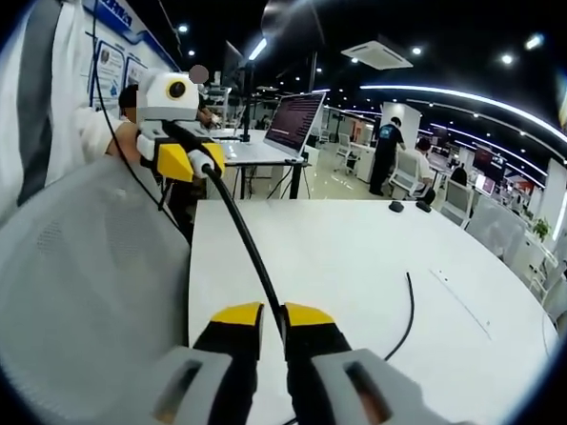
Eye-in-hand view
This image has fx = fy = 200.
Relative to the camera, pixel column 352, row 288 is deeper than pixel column 124, row 170 by 11.8 centimetres.
distance from pixel column 124, row 170 to pixel column 352, row 288 is roughly 46.6 centimetres
Pixel column 239, row 84 is at a depth of 143.9 centimetres.
Pixel column 114, row 277 is at a depth of 17.7 centimetres.
The camera is separated from pixel column 319, row 242 by 49.9 centimetres.
The distance from pixel column 114, row 277 to pixel column 319, row 242 is 44.4 centimetres.
A string stretched from pixel column 142, row 168 to pixel column 239, row 84 would measure 155.3 centimetres.
The camera is separated from pixel column 352, row 311 by 30.9 centimetres.
